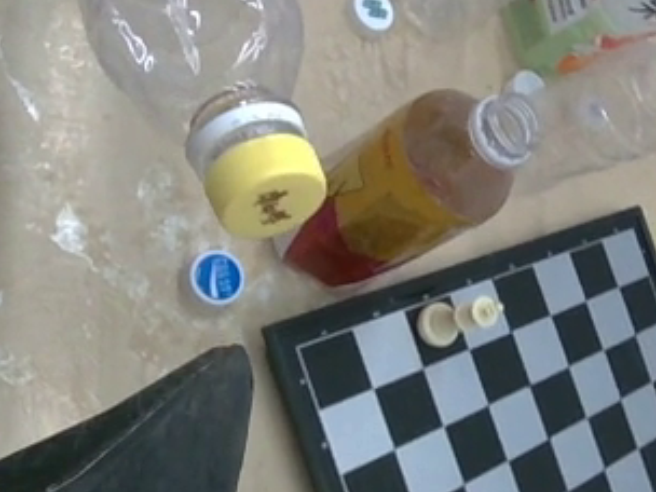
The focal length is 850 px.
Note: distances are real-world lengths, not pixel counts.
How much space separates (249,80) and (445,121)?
15.8cm

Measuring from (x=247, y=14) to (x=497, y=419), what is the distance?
345 mm

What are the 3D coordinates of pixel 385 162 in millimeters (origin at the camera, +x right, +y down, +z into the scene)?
(26, -37, 380)

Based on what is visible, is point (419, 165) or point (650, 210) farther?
point (650, 210)

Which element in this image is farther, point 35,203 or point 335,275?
point 335,275

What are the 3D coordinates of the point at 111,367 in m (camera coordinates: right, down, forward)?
(-0.104, 0.060, 0.433)

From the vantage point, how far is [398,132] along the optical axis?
373 millimetres

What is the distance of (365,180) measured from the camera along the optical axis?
39.6 centimetres

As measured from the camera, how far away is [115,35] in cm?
23.0

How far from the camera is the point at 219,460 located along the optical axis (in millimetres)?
135

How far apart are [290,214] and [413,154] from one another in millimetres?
149

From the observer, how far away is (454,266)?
0.517 m

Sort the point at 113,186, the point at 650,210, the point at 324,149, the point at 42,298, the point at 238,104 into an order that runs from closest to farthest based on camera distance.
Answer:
the point at 238,104 < the point at 42,298 < the point at 113,186 < the point at 324,149 < the point at 650,210

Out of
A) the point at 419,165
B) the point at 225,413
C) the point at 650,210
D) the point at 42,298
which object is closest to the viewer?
the point at 225,413

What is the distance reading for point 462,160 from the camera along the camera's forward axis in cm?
36.4

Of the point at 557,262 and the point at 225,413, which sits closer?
the point at 225,413

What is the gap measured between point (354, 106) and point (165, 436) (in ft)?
1.448

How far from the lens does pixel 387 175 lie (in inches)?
15.01

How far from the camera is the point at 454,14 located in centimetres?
55.1

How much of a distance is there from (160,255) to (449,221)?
161 millimetres

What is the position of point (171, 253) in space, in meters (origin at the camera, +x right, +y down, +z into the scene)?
(-0.080, 0.004, 0.461)

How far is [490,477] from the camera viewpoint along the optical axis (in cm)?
49.0

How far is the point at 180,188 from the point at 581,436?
0.291m
